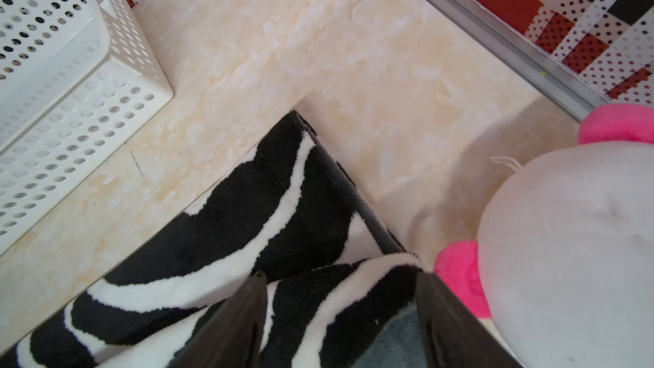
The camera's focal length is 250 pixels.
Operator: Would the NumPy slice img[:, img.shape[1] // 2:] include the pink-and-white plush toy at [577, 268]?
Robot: Yes.
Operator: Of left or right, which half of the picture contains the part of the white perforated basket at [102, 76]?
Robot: Left.
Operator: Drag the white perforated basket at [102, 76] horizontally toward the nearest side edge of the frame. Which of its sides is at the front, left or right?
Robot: Left.
